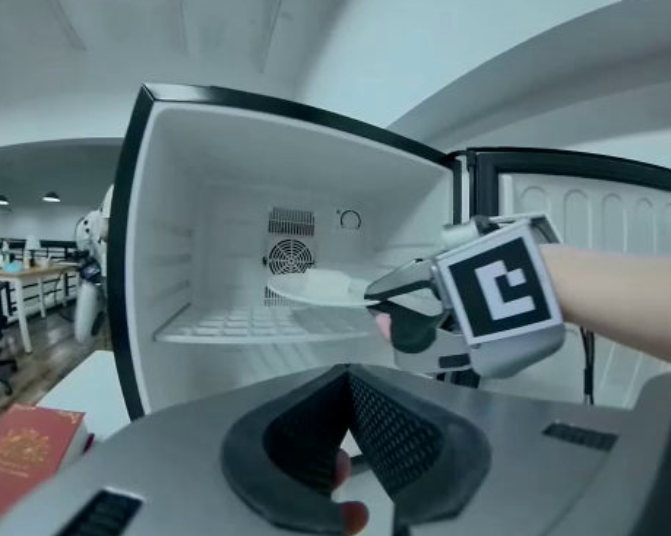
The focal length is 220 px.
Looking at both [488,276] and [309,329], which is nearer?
[488,276]

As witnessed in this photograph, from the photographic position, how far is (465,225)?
0.15m

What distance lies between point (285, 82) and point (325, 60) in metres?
1.18

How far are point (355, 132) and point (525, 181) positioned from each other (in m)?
0.23

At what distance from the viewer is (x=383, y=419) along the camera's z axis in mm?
78

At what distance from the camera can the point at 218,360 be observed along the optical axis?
0.38 metres

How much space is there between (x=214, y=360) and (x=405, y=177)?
46.7 centimetres

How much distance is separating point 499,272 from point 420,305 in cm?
25.2

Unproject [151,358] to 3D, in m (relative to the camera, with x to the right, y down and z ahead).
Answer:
(-0.194, 0.097, 0.188)

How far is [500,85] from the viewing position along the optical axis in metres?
0.32

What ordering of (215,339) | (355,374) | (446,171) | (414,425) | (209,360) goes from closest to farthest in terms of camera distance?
(414,425) → (355,374) → (215,339) → (446,171) → (209,360)

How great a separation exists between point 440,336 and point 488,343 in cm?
3.3

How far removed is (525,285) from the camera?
0.09 m

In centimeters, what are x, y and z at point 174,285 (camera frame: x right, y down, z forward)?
(-22.0, 2.6, 26.8)

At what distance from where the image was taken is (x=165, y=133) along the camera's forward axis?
0.17 metres

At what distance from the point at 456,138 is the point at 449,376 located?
615 mm

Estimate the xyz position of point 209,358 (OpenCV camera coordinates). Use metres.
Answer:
(-0.239, 0.173, 0.377)

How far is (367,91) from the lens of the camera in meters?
0.71

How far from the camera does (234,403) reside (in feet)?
0.24

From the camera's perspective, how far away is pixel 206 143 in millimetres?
225

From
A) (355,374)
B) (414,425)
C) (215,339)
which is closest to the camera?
(414,425)

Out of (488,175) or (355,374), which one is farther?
(488,175)

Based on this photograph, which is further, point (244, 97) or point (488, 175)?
point (488, 175)
